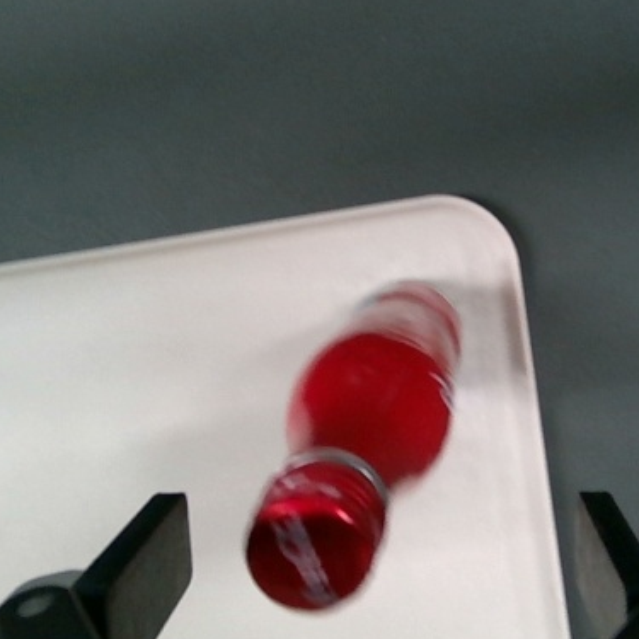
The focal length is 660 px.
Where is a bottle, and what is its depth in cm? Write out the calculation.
Location: (368, 411)
Endpoints: (290, 406), (412, 478)
Apparent size = √((412 - 290)² + (478 - 406)²) = 142 px
True size ≈ 4.2 cm
Depth = focal length × true size / apparent size = 660 × 4.2 / 142 = 19.5 cm
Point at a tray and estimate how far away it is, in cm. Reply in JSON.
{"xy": [43, 394], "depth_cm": 32.7}
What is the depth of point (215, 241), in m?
0.309
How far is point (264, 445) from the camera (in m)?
0.323
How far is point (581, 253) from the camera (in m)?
0.299
